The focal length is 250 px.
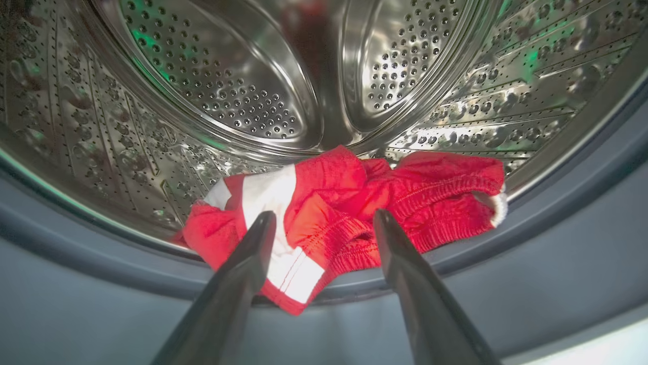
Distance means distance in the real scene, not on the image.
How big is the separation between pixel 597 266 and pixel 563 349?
42 mm

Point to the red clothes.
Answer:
(355, 202)

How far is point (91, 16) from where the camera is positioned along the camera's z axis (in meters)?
0.23

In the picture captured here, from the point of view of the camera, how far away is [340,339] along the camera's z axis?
0.16m

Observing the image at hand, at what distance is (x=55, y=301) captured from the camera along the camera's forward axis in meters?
0.11

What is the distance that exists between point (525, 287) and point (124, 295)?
0.23 metres

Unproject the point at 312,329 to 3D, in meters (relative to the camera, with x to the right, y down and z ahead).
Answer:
(-0.007, 0.106, 0.168)

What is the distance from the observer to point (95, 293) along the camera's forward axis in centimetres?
13.1

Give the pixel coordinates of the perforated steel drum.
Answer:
(228, 76)

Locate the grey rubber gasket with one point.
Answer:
(101, 304)

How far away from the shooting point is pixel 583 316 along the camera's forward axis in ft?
0.34

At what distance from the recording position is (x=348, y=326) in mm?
169

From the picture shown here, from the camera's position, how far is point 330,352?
0.16 meters

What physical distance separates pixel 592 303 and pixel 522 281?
3.0 centimetres

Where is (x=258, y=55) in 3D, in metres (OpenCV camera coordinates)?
(-0.085, -0.159, 0.324)

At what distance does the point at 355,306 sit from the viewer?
0.590 ft

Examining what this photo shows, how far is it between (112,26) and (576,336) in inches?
17.12
